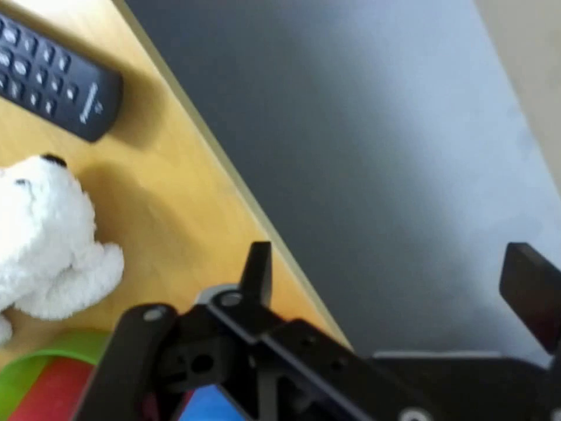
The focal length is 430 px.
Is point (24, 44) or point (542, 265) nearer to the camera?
point (542, 265)

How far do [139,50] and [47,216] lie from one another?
4.79 inches

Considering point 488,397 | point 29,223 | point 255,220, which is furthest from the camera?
point 255,220

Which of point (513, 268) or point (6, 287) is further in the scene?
point (6, 287)

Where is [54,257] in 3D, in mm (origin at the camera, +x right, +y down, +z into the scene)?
(-142, 30, 280)

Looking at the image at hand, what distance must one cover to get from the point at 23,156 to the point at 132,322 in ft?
0.907

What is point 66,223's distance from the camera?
28.0 cm

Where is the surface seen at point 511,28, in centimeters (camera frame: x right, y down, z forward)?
(22.5, -17.7, 40.7)

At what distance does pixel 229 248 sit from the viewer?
13.08 inches

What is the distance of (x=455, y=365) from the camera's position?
0.092m

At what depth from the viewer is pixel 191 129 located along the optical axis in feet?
1.001

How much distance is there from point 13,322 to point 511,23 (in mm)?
520

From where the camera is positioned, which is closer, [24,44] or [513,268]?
[513,268]

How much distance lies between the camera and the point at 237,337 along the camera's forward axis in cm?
10.5

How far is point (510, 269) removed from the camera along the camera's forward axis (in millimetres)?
149

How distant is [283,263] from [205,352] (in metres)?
0.219

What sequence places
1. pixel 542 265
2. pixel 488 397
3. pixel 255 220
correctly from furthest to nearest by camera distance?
pixel 255 220 → pixel 542 265 → pixel 488 397

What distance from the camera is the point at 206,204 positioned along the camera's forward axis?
32.2 cm

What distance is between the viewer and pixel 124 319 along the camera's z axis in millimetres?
109

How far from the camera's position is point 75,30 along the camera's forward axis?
29.2 cm

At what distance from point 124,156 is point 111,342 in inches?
9.43

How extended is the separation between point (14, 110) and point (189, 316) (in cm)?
27.5

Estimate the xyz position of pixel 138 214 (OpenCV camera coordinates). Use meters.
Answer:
(-0.107, 0.003, 0.332)
